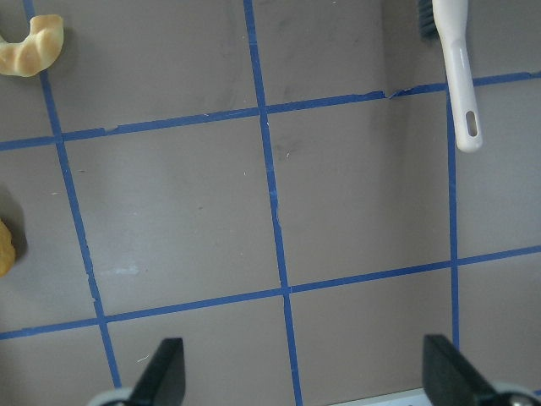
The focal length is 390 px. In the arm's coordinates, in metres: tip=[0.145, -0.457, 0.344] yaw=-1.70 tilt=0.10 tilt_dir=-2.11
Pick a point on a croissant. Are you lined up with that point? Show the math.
Croissant: at (33, 46)
Going straight down, the gripper lands at: (258, 211)
Gap right in the picture ≈ -0.237 m
Gap up in the picture ≈ 0.192 m
Picture right, in the arm's axes = (cos(yaw), sin(yaw)) = (cos(-1.70), sin(-1.70)) = (-0.129, -0.992)
Picture up, in the arm's axes = (-sin(yaw), cos(yaw)) = (0.992, -0.129)
Move = gap right × picture right + gap up × picture up = -0.237 × (-0.129, -0.992) + 0.192 × (0.992, -0.129) = (0.221, 0.210) m
Target = tip + move = (0.145, -0.457) + (0.221, 0.210) = (0.366, -0.247) m
Length of the move = √(0.221² + 0.210²) = 0.305 m
Lined up (within 0.02 m)? 0.305 ≥ 0.02, so no
